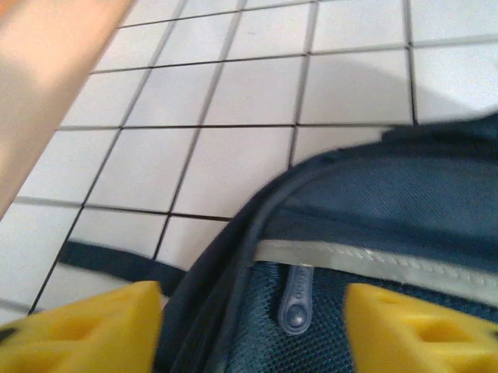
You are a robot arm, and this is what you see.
How far forward along the gripper's pointing direction does the thin black strap at column 130, row 267 sit relative to the gripper's fingertips in millimeters? A rough figure will do. Tell me briefly.
Roughly 130mm ahead of the tips.

From the wrist camera, does the thin black strap at column 130, row 267 show up left or right of the gripper? Tell me briefly.
left

